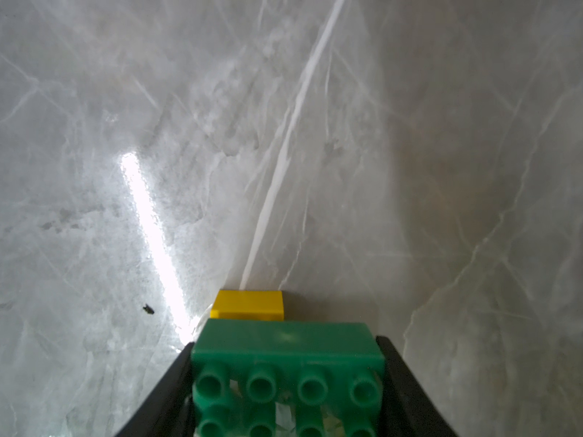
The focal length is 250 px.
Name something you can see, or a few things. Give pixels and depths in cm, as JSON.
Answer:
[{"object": "dark green lego brick", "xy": [286, 337], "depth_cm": 8.5}]

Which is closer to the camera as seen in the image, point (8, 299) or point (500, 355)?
point (8, 299)

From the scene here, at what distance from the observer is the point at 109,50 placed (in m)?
0.099

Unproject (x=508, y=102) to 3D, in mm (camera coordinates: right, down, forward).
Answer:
(97, -49, 120)

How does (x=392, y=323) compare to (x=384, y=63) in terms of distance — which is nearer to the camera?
(x=384, y=63)

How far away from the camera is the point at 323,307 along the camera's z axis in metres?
0.128

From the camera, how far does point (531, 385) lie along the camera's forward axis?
0.148 m

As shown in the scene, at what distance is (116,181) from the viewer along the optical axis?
0.108 meters

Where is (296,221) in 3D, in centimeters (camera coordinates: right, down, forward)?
(0.2, 0.1, 11.9)

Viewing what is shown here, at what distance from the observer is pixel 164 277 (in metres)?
0.117

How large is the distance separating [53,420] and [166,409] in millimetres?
125

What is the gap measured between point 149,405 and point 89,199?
0.090 metres

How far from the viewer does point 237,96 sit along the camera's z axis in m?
0.107

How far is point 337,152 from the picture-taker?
0.116m

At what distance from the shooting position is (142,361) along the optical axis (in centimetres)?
12.3

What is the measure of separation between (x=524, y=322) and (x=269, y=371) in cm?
14.5

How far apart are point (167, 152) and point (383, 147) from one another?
0.326 ft
